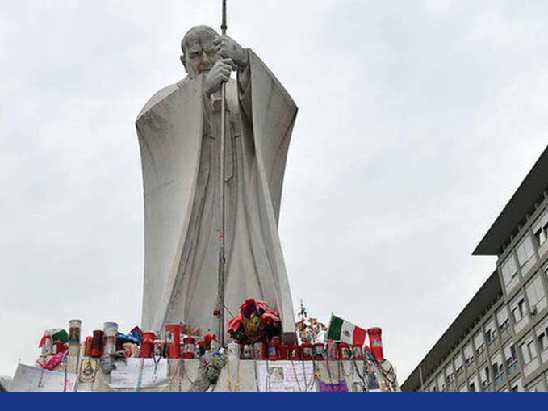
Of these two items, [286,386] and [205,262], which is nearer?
[286,386]

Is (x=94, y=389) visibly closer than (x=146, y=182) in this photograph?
Yes

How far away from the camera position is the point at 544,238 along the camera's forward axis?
31.6m

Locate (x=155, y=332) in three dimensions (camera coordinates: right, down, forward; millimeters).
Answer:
(-1912, 2036, 12044)

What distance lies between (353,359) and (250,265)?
3858 mm

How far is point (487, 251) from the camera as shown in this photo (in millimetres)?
36310

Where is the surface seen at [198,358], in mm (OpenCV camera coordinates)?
(-1034, 2102, 10316)

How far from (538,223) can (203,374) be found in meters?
25.2

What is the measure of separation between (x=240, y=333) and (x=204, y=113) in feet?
17.7

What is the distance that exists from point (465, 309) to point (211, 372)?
30.7 m

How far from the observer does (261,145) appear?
570 inches

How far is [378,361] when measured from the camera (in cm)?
1038

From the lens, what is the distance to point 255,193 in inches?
572

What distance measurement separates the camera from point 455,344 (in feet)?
141

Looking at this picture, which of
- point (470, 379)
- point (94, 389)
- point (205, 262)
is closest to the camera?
point (94, 389)

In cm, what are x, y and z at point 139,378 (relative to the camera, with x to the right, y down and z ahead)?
(-180, 230, 997)

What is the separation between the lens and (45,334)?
35.1 ft

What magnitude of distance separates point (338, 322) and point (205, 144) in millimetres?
5731

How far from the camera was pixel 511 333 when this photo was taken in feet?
113

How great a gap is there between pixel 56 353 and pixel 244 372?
2640mm

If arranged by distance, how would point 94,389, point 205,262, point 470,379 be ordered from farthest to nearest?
point 470,379
point 205,262
point 94,389

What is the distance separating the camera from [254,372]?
10117 mm

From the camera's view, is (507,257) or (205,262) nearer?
(205,262)
